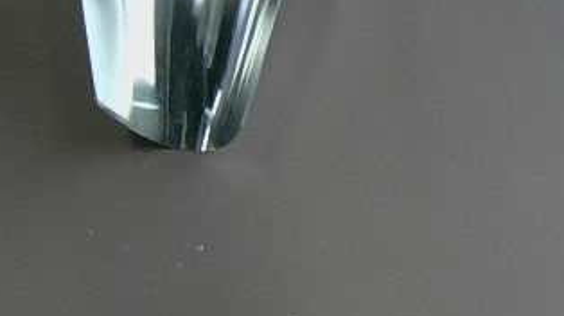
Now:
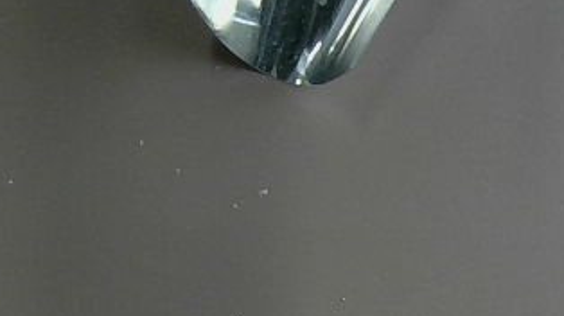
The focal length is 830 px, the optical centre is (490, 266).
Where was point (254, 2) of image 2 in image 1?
[148, 85]
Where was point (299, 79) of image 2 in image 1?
[204, 145]
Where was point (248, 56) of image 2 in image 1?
[158, 136]
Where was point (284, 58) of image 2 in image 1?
[190, 131]
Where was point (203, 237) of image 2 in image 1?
[158, 298]
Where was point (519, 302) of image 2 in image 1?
[440, 290]
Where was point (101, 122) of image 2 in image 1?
[52, 222]
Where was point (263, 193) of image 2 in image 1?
[199, 248]
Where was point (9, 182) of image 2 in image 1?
out of view
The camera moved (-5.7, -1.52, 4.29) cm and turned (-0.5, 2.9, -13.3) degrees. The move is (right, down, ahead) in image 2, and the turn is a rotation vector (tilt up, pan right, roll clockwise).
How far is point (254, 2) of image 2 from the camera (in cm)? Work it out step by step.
Match in image 1: (148, 85)
Lens distortion: small
Corrected for the turn = (148, 85) rotated by (0.5, -2.9, 13.3) degrees = (151, -7)
Disparity in x = 151 - 254 = -103 px
Pixels from centre = 151 - 490 = -339 px
Depth = (focal length · move right - pixels from centre · move ahead) / disparity = (830 · (-5.7) - (-339) · 4.29) / (-103) = (-4731 - (-1454.31)) / (-103) = -3276.69 / (-103) = 31.8 cm
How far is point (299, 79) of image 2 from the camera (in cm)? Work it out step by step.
Match in image 1: (204, 145)
Lens distortion: small
Corrected for the turn = (204, 145) rotated by (0.5, -2.9, 13.3) degrees = (193, 67)
Disparity in x = 193 - 299 = -106 px
Pixels from centre = 193 - 490 = -297 px
Depth = (focal length · move right - pixels from centre · move ahead) / disparity = (830 · (-5.7) - (-297) · 4.29) / (-106) = (-4731 - (-1274.13)) / (-106) = -3456.87 / (-106) = 32.6 cm
